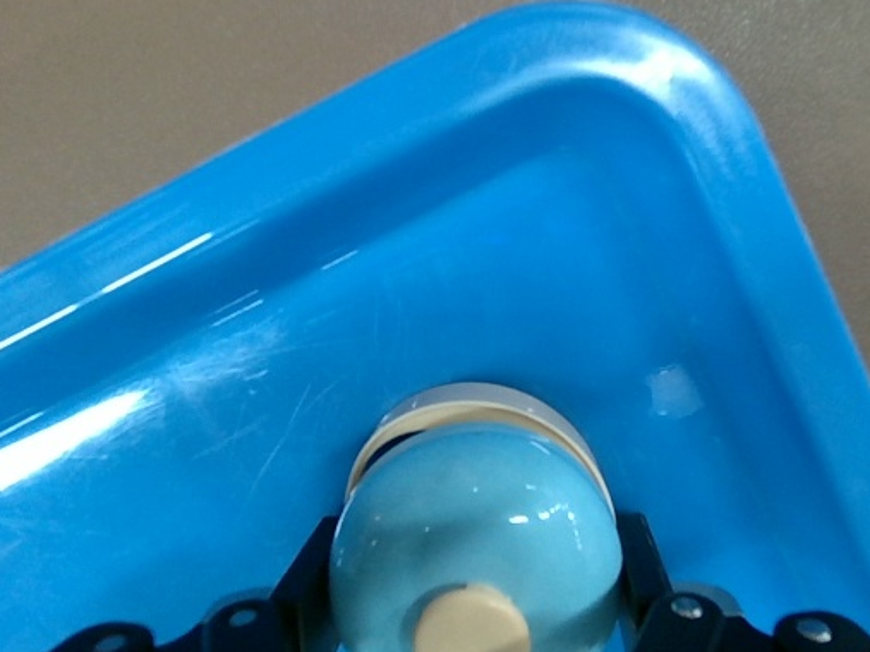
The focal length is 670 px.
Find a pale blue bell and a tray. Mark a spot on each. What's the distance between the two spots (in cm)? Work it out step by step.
Pale blue bell: at (476, 549), depth ~ 11.9 cm
Tray: at (797, 318), depth ~ 12.1 cm
Difference across the image ~ 7.2 cm
Depth difference = 12.1 - 11.9 = 0.2 cm
Distance = sqrt(difference across the image**2 + depth difference**2) = sqrt(7.2**2 + 0.2**2) = 7.2 cm
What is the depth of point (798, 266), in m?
0.120
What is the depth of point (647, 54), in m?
0.113
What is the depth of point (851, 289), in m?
0.153
